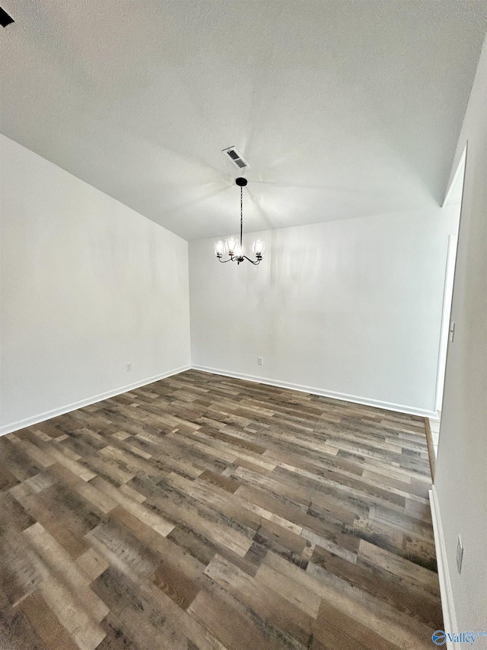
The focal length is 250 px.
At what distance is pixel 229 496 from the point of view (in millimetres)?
1835

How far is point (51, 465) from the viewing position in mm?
2191

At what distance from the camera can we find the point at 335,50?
4.89 ft

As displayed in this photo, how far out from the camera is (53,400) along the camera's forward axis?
10.2 feet

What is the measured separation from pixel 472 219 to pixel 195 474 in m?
2.58

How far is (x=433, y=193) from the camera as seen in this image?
8.59 feet

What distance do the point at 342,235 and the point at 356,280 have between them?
0.68 m

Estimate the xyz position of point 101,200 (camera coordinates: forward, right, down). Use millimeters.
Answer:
(3482, -2015, -1761)

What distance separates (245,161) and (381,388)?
127 inches

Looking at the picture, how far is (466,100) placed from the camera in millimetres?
1600

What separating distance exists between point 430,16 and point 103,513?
350cm

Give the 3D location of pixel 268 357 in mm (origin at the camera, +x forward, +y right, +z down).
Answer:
(4219, 425, 563)

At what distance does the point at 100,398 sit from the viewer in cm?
359

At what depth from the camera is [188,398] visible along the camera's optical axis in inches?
144

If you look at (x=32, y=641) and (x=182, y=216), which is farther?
(x=182, y=216)

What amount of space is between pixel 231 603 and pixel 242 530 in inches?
15.1

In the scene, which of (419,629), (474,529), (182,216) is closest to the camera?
(474,529)

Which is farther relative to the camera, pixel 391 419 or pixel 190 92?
pixel 391 419

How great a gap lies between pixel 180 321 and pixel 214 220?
2.06 meters

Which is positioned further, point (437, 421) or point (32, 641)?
point (437, 421)

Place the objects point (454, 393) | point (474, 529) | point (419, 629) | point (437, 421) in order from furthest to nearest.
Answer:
point (437, 421), point (454, 393), point (419, 629), point (474, 529)

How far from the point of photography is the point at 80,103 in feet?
7.09

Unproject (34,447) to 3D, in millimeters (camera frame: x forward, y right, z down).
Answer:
(2449, -2086, 1223)
